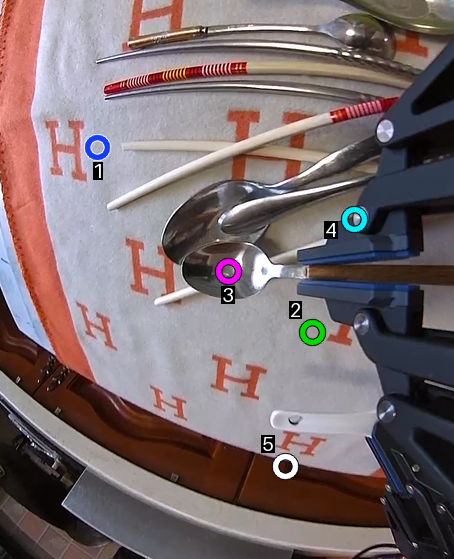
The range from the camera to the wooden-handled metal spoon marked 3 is 0.13 metres.
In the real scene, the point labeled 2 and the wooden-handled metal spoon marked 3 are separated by 0.08 metres, point to point.
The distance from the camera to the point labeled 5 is 0.35 metres.
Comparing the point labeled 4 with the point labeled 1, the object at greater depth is the point labeled 1.
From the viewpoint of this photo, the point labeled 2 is 0.18 metres away.
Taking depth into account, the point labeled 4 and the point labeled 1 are 0.17 metres apart.
